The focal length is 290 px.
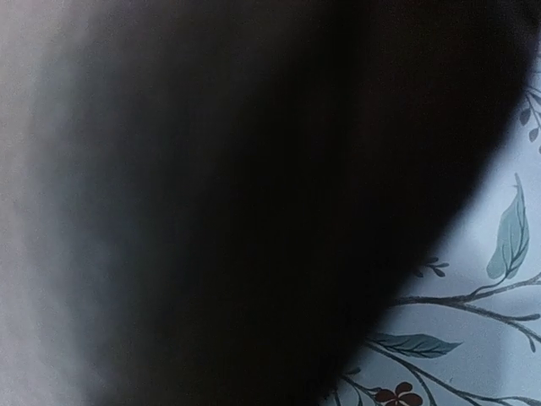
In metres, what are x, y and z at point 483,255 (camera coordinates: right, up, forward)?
(0.065, -0.016, 0.071)

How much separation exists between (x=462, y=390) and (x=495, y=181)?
6.8cm

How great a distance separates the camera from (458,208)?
0.077 meters

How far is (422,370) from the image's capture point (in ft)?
0.242

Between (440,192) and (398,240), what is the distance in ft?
0.068

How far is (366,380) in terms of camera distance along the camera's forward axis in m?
0.083

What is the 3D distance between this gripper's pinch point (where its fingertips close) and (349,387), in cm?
3.1

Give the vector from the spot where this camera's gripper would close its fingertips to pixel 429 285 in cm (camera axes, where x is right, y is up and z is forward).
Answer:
(4.8, 2.6, -1.5)

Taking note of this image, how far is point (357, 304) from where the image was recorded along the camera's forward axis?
90 mm

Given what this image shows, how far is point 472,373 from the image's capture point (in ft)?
0.212

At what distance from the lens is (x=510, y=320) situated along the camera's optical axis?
0.203ft

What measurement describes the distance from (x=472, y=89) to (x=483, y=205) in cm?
4.0

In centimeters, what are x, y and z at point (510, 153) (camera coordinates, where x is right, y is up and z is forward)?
(7.6, 1.5, 6.9)

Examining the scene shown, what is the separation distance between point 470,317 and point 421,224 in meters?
0.034

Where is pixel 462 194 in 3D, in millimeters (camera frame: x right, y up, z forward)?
(60, 2, 77)

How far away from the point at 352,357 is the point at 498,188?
2.91 inches

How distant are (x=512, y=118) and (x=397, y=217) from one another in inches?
2.11

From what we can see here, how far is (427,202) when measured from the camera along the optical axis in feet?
0.272

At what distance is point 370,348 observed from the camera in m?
0.085

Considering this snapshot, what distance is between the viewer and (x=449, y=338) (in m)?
0.072
